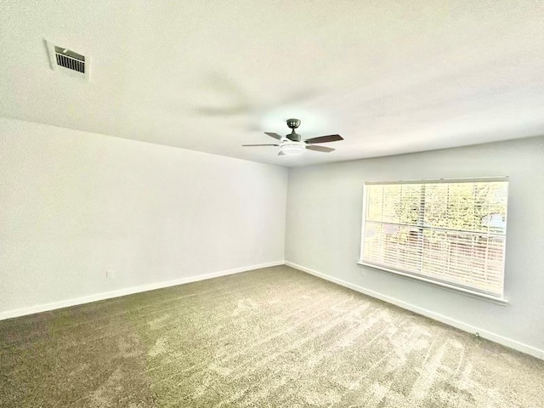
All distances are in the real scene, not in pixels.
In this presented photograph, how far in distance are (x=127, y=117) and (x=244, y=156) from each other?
222 centimetres

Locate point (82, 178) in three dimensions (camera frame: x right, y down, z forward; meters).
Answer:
(-2.74, -0.38, 3.21)

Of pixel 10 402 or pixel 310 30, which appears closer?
pixel 310 30

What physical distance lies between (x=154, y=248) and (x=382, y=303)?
13.0 feet

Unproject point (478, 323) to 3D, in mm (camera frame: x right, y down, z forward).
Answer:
(2656, 1539, 2857)

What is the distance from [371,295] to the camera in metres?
3.93

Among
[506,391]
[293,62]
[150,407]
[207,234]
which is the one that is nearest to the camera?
[293,62]

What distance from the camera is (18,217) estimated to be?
9.29 ft

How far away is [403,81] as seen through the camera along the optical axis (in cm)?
156

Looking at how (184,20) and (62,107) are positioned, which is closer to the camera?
(184,20)

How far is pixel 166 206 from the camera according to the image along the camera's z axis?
3936 mm

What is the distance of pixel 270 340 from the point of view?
2553 millimetres

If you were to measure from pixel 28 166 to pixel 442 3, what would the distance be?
14.3ft

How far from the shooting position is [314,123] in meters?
2.46

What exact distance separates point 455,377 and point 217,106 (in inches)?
134

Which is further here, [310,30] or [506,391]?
[506,391]

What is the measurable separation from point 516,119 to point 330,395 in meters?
3.00

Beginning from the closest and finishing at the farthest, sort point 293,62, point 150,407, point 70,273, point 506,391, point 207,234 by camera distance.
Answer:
1. point 293,62
2. point 150,407
3. point 506,391
4. point 70,273
5. point 207,234

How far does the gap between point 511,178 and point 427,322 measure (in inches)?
84.5

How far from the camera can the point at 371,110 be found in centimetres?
207

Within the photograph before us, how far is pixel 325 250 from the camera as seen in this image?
475cm

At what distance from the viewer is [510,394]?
1938 millimetres

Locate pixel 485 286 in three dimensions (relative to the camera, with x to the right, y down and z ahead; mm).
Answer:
(2735, 1050, 2838)
